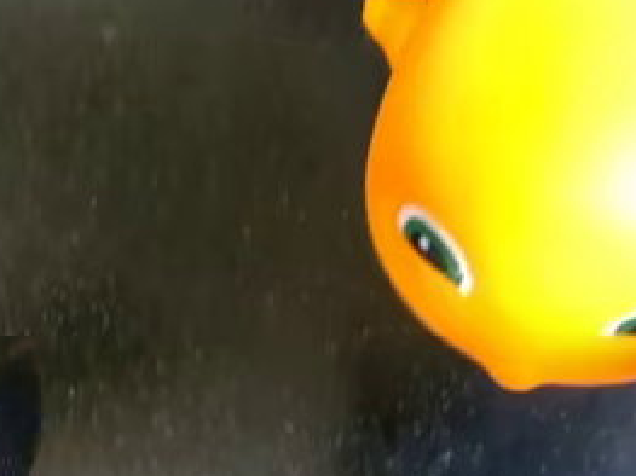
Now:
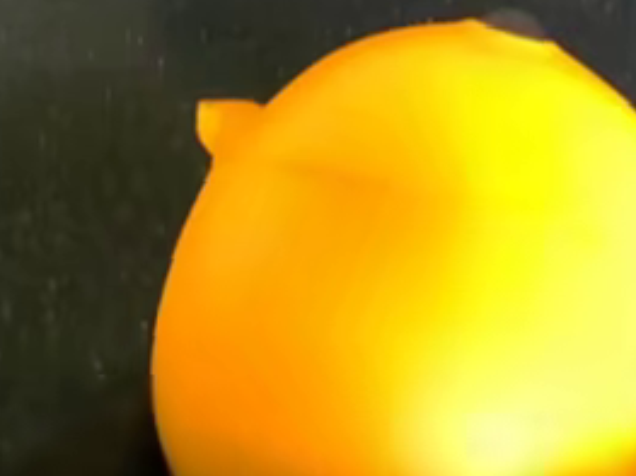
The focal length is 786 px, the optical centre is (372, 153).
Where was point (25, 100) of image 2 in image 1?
[197, 1]
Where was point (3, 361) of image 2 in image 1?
[169, 219]
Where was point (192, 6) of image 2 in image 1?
out of view
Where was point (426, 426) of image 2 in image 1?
[592, 153]
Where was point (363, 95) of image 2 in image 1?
out of view
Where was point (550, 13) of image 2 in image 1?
out of view
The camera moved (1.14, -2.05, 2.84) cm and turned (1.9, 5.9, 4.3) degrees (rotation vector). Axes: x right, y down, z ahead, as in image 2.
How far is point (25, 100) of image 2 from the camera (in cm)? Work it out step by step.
In image 1: (197, 1)
Lens distortion: small
Without the rotation = (197, 1) rotated by (-1.9, -5.9, -4.3) degrees = (101, 41)
Disparity in x = 101 − 25 = 76 px
Pixels from centre = 101 − 372 = -271 px
Depth = (focal length × move right − pixels from centre × move ahead) ÷ disparity = (786 × 1.14 − (-271) × 2.84) ÷ 76 = (896.04 − (-769.64)) ÷ 76 = 1665.68 ÷ 76 = 21.9 cm
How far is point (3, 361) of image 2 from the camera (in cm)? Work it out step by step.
In image 1: (169, 219)
Lens distortion: small
Without the rotation = (169, 219) rotated by (-1.9, -5.9, -4.3) degrees = (86, 267)
Disparity in y = 267 − 361 = -94 px
Pixels from centre = 267 − 153 = 114 px
Depth = (focal length × move down − pixels from centre × move ahead) ÷ disparity = (786 × (-2.05) − 114 × 2.84) ÷ (-94) = (-1611.3 − 323.76) ÷ (-94) = -1935.06 ÷ (-94) = 20.6 cm
